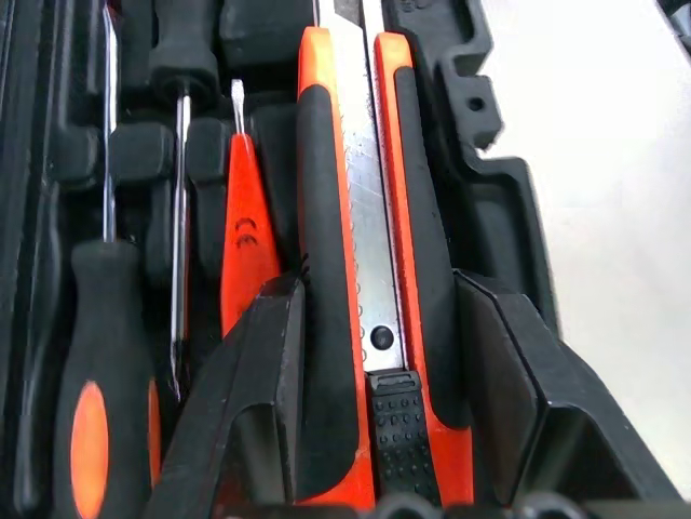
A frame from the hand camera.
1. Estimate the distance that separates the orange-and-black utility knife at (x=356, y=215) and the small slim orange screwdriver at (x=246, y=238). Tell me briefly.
Around 0.032 meters.
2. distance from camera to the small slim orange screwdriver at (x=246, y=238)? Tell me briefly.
Close to 0.112 meters.
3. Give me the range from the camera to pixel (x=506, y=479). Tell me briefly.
0.065 meters.
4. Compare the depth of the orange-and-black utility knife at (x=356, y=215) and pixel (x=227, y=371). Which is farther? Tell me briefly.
The orange-and-black utility knife at (x=356, y=215), it's more distant.
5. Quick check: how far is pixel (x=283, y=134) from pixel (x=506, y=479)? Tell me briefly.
About 0.103 meters.
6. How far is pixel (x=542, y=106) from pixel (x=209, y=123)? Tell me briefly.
That's roughly 0.115 meters.
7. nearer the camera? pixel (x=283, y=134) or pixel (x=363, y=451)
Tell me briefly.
Closer: pixel (x=363, y=451)
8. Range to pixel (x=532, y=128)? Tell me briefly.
Approximately 0.150 meters.
